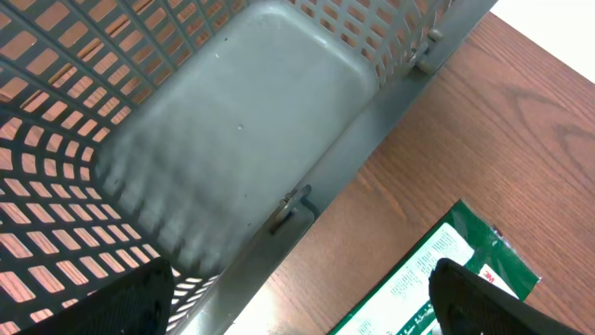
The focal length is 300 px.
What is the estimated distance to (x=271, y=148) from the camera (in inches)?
16.15

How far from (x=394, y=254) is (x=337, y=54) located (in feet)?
0.960

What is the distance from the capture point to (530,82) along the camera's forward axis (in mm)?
452

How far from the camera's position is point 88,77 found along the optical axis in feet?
1.037

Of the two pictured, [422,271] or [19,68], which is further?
[422,271]

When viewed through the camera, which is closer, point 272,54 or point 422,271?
point 422,271

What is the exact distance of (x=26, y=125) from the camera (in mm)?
285

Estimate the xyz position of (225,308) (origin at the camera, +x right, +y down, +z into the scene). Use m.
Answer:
(-0.042, 0.079, 0.169)

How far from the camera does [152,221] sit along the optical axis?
1.272ft

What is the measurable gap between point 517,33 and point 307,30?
0.332 metres

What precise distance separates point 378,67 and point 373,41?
1.62 inches

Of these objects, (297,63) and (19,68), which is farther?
(297,63)

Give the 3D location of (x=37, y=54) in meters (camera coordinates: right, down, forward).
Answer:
(-0.219, -0.095, 0.250)

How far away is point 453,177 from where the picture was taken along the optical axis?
0.420m

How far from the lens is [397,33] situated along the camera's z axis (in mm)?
338

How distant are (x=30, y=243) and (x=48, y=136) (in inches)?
5.01

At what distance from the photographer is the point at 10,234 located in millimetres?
233

